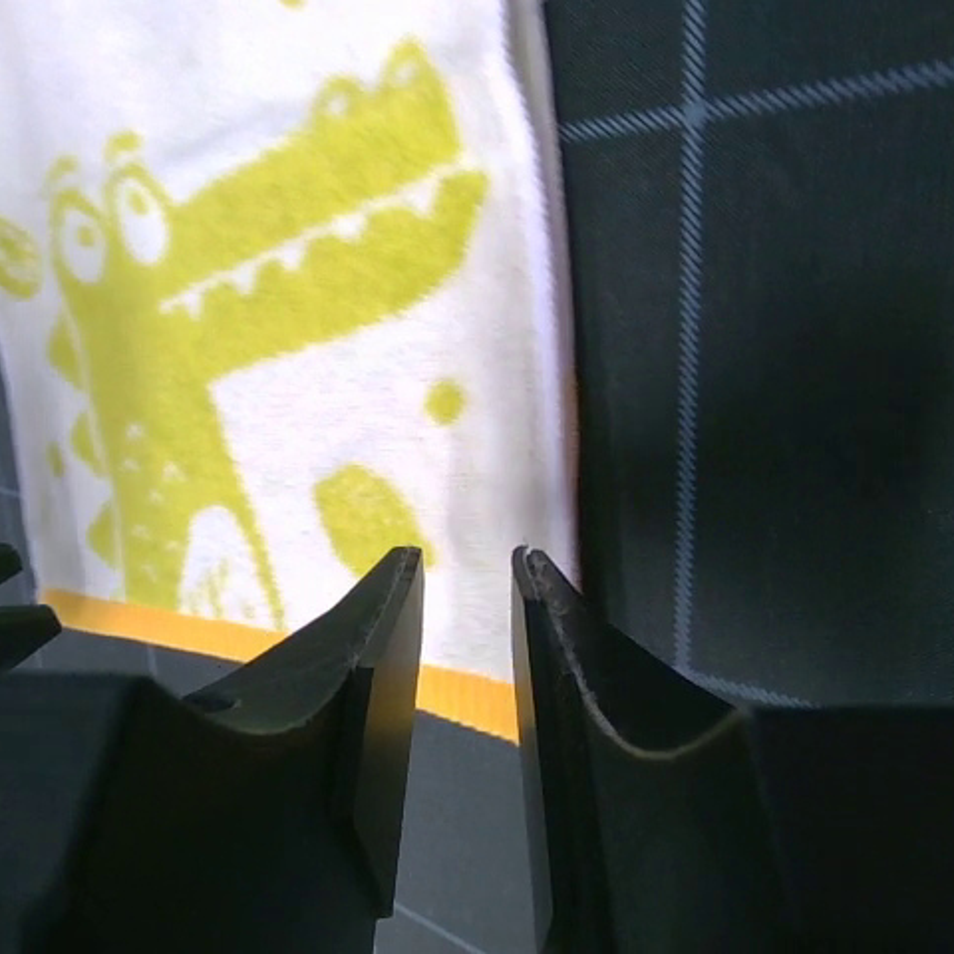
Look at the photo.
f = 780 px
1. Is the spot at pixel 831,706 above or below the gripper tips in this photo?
Below
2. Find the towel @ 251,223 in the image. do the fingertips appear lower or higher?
Lower
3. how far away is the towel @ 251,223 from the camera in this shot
0.20 metres
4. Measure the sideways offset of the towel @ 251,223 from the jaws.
Left: 0.06 metres
